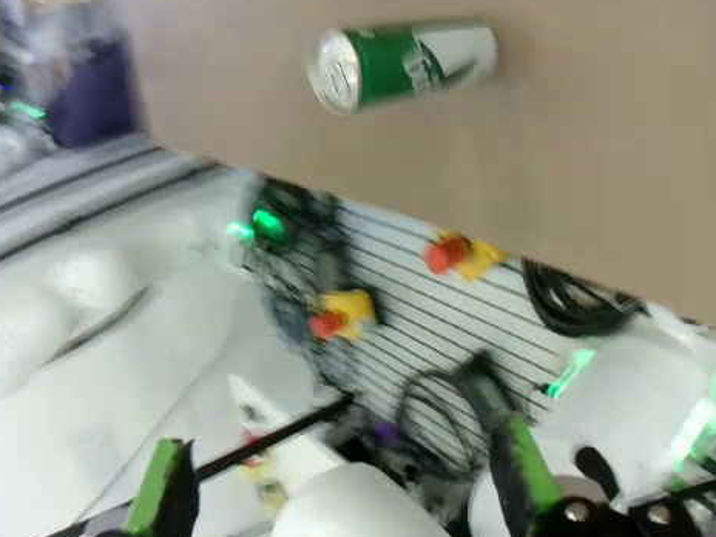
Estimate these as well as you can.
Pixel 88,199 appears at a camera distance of 154 cm.
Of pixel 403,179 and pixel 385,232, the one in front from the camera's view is pixel 403,179.
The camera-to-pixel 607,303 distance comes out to 52 cm.
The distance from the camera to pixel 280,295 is 112 cm.
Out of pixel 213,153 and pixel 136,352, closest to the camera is pixel 213,153.
